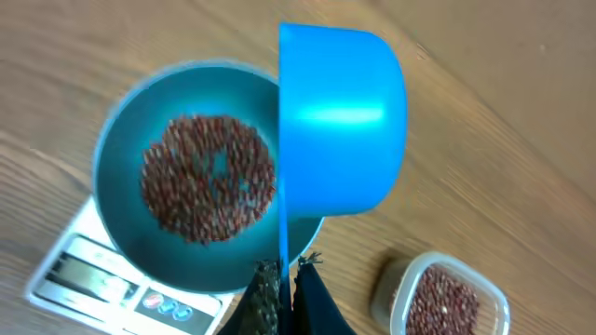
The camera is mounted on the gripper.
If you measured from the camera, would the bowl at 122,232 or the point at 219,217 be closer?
The bowl at 122,232.
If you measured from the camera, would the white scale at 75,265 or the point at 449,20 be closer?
The white scale at 75,265.
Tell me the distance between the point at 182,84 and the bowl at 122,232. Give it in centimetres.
11.2 cm.
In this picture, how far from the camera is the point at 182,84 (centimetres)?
22.5 cm.
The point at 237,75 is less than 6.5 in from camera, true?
No.
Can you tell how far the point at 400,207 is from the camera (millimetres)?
399 mm.
